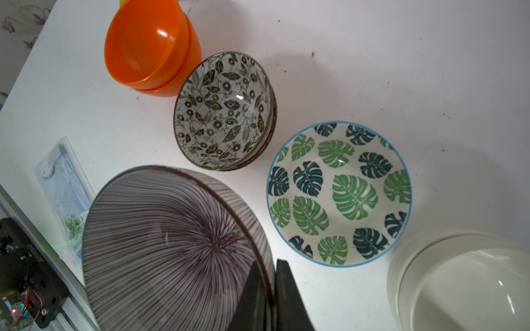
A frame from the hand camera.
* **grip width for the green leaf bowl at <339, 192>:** 12 cm.
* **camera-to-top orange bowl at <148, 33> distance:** 25 cm.
